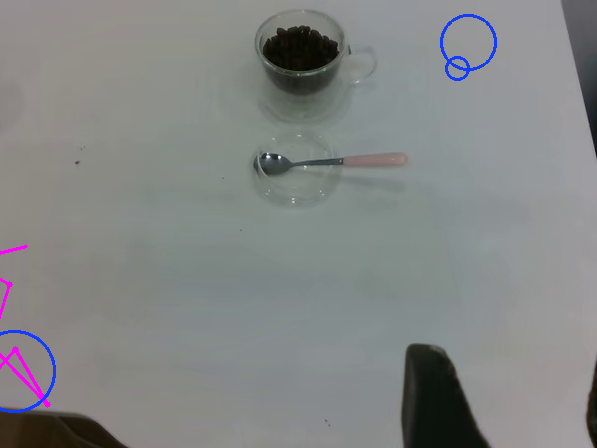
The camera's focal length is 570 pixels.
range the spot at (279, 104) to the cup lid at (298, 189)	4.2 in
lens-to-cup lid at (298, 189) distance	21.4 in
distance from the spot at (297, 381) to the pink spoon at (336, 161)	8.5 in
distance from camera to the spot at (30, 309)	19.4 in
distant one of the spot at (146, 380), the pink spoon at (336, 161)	The pink spoon at (336, 161)
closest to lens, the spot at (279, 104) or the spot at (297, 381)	The spot at (297, 381)
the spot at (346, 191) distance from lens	21.3 in
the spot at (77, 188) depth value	21.7 in
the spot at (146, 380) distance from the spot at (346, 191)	9.6 in
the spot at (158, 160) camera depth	22.2 in
